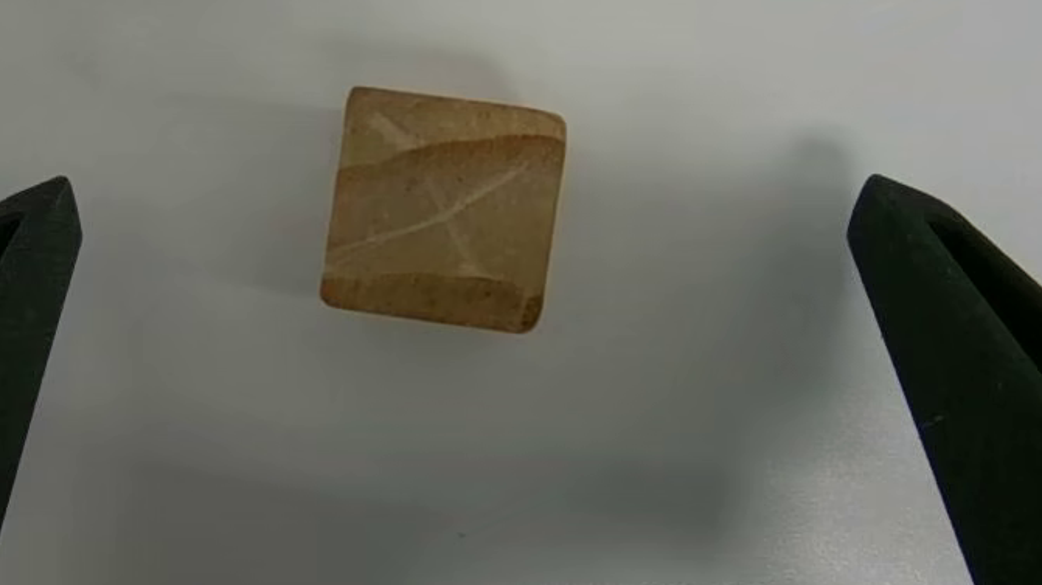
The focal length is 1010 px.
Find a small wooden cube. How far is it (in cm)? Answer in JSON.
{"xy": [444, 207], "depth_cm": 11.0}
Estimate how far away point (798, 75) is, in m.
0.139
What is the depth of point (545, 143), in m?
0.109
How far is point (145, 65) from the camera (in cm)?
14.7
